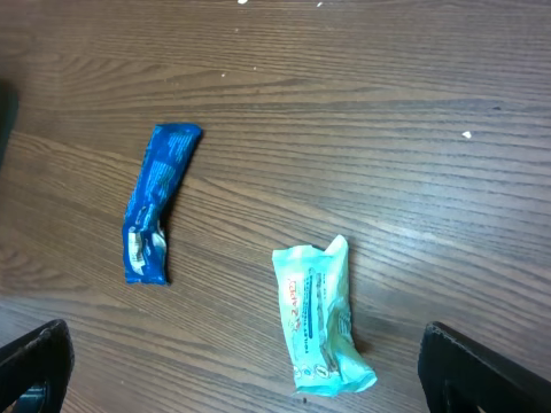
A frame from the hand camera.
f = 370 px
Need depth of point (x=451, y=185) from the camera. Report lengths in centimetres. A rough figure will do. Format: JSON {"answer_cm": 32}
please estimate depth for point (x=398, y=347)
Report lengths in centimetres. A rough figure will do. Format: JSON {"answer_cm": 32}
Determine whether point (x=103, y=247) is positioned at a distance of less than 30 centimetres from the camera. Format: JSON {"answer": false}
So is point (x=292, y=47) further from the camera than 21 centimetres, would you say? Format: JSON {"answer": true}
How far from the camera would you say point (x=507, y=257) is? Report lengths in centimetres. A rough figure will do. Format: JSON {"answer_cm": 30}
